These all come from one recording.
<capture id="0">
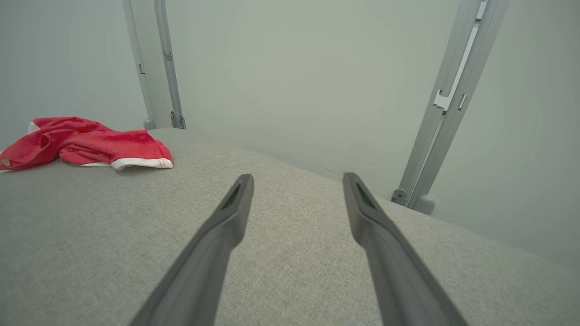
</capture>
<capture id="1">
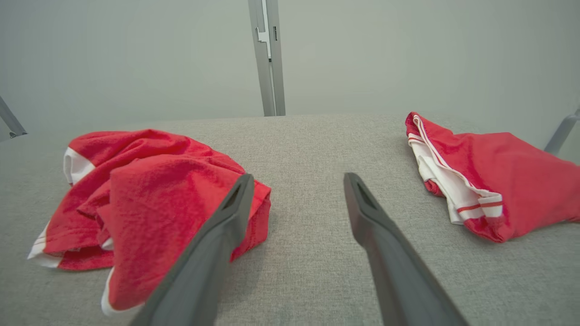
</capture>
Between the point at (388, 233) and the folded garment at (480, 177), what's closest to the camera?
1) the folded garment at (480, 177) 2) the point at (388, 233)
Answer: 2) the point at (388, 233)
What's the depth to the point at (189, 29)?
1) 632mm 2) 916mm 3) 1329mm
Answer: 1) 632mm
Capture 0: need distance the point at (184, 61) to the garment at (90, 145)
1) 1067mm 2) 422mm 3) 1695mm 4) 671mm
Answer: 4) 671mm
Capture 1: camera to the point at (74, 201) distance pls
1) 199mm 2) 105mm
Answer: 1) 199mm
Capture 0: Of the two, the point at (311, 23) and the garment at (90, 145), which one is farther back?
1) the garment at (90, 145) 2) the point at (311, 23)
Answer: 2) the point at (311, 23)
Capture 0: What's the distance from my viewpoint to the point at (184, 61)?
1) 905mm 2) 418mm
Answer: 1) 905mm
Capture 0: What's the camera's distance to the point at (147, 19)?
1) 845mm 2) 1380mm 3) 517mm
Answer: 1) 845mm
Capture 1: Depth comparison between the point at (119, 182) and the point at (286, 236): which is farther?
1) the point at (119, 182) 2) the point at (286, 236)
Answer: 2) the point at (286, 236)
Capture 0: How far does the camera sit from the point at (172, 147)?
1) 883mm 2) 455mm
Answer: 2) 455mm
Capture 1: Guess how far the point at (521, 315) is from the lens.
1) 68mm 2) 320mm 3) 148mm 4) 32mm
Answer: 3) 148mm
